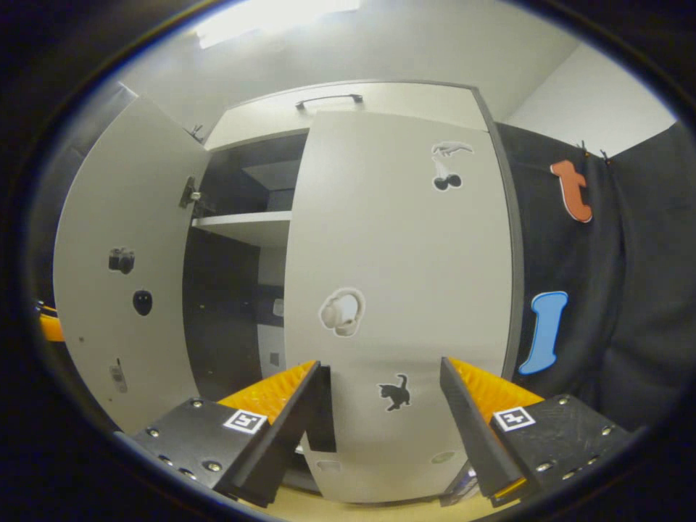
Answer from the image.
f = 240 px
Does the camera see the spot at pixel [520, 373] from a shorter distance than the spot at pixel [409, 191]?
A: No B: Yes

A

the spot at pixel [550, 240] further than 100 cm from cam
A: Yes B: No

B

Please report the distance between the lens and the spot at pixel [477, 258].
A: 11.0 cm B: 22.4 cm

B

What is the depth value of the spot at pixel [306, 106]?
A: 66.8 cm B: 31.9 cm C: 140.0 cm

B

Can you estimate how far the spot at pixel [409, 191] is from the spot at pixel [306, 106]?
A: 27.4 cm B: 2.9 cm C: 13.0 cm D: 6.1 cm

A

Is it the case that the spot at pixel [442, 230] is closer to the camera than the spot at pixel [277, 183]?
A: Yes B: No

A

